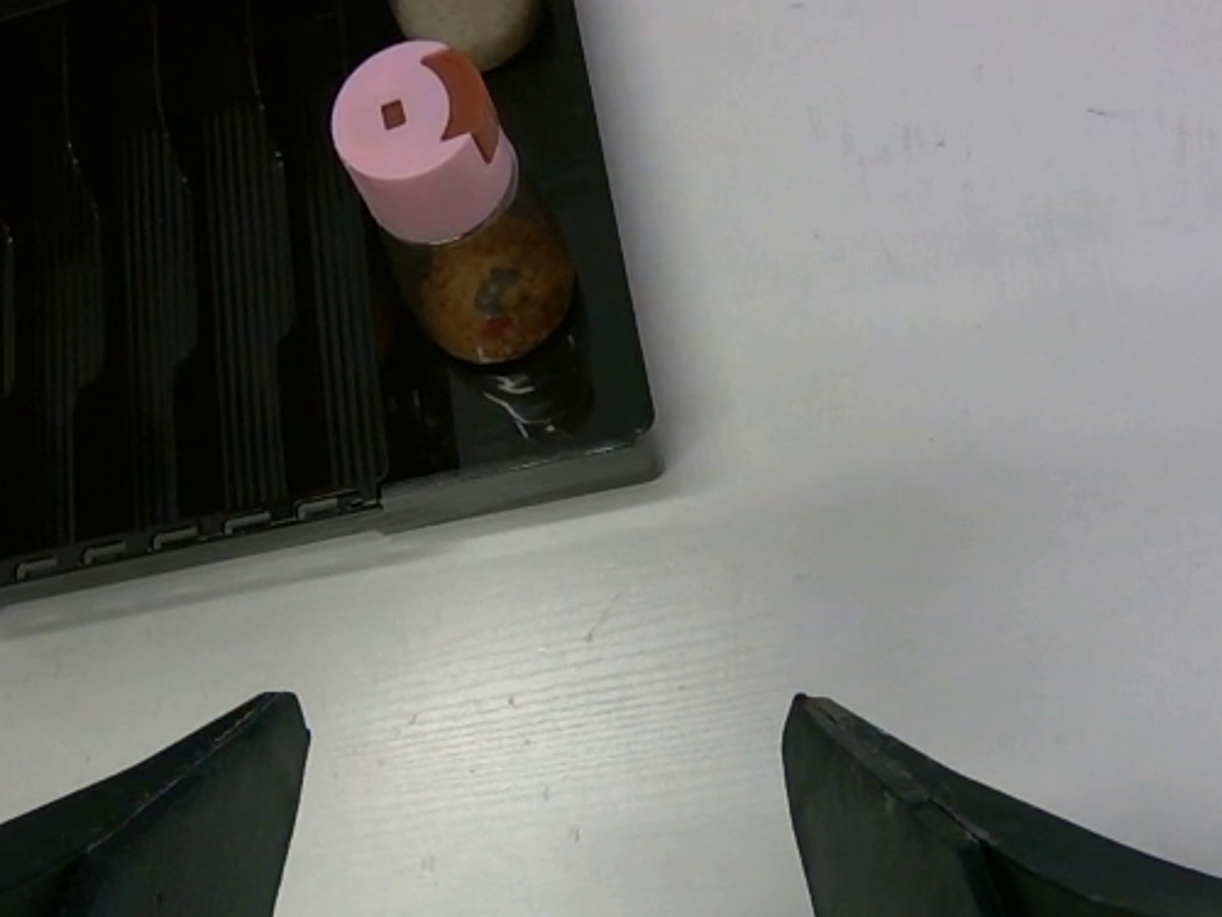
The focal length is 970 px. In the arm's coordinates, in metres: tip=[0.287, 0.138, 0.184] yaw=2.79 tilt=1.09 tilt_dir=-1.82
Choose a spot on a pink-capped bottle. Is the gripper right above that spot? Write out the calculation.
Pink-capped bottle: pixel (438, 169)
Going straight down, the gripper lands at: (656, 761)
Offset right in the image ≈ -0.045 m
Offset up in the image ≈ 0.161 m
Image right, in the arm's axes = (cos(yaw), sin(yaw)) = (cos(2.79), sin(2.79)) = (-0.939, 0.344)
Image up, in the arm's axes = (-sin(yaw), cos(yaw)) = (-0.344, -0.939)
Move = offset right · image right + offset up · image up = -0.045 · (-0.939, 0.344) + 0.161 · (-0.344, -0.939) = (-0.013, -0.167) m
New position = tip + move = (0.287, 0.138) + (-0.013, -0.167) = (0.274, -0.029) m
Length of the move = √((-0.013)² + (-0.167)²) = 0.168 m
Lined up (within 0.02 m)? 0.168 ≥ 0.02, so no
